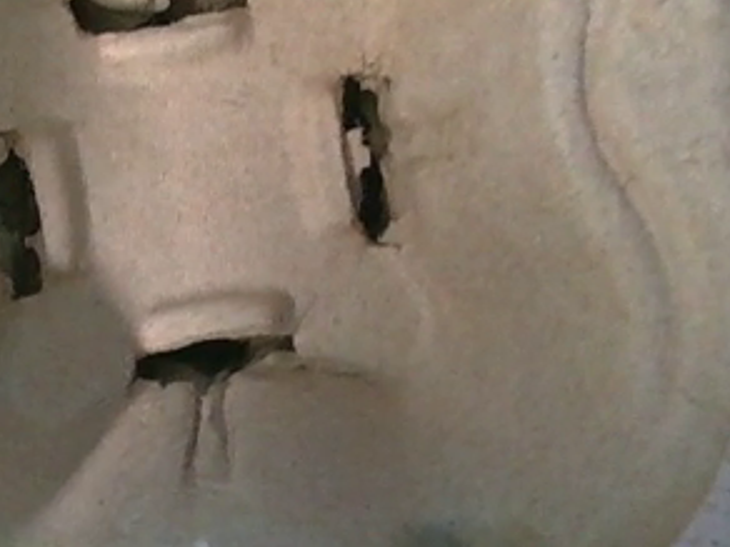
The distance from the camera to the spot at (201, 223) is 12.5 cm.
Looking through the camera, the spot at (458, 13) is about 10.5 cm away.
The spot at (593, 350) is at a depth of 9.4 cm.
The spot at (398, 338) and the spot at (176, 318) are 2.8 cm apart.
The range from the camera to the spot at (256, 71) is 12.4 cm.
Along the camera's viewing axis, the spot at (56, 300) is 12.2 cm out.
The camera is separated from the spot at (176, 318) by 12.3 cm.
